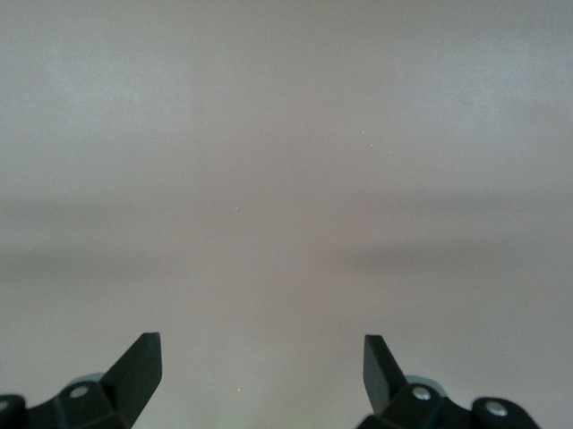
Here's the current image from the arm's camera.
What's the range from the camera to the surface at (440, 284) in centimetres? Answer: 56.9 cm
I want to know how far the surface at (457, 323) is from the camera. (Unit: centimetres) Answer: 58.6 cm
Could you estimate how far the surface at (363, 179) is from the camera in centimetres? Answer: 52.7 cm
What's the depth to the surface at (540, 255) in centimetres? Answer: 55.8 cm
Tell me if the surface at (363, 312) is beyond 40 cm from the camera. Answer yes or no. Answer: yes
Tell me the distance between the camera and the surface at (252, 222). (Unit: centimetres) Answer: 54.2 cm
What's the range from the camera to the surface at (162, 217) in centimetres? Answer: 54.0 cm
